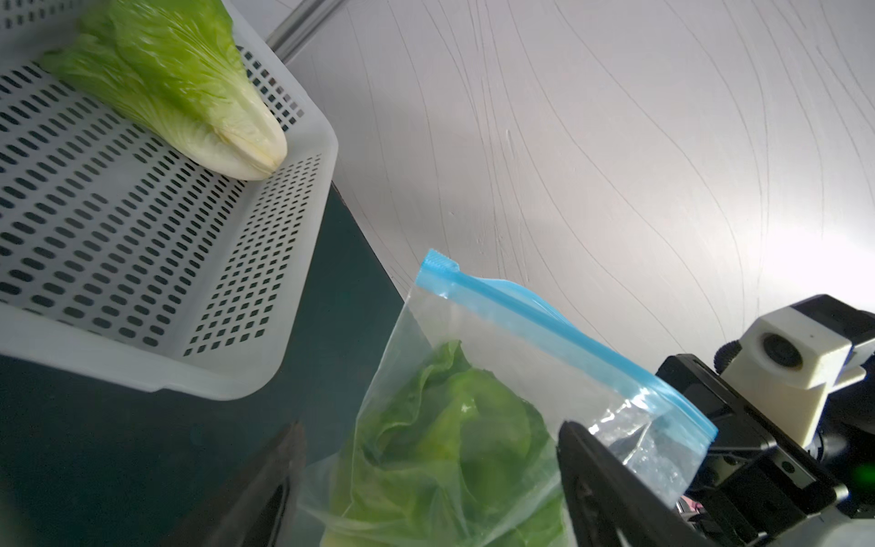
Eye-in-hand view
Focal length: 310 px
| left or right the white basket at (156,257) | Left |
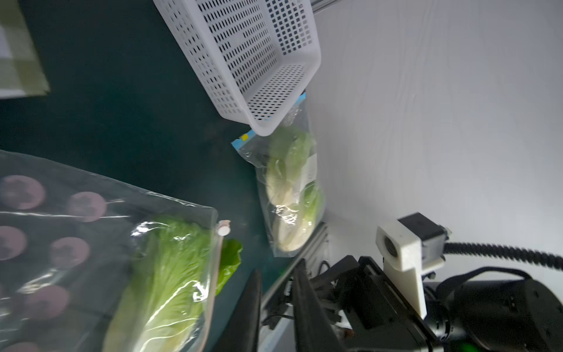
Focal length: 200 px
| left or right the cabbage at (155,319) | Left |
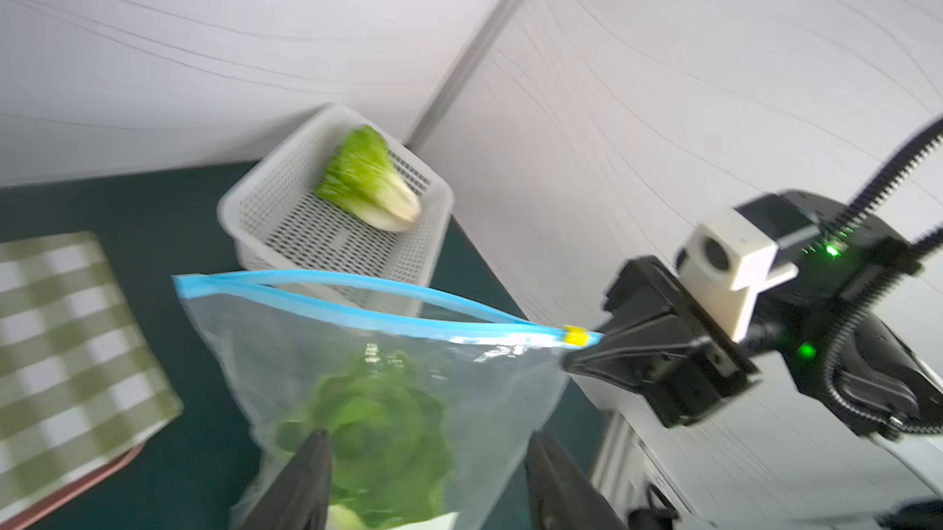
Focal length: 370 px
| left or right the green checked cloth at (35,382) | Left |
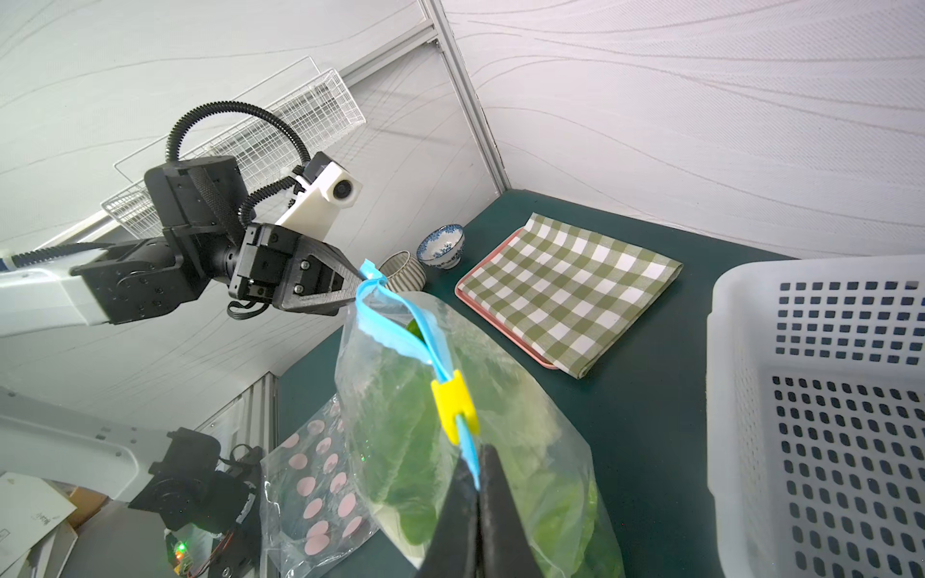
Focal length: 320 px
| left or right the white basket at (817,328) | Right |
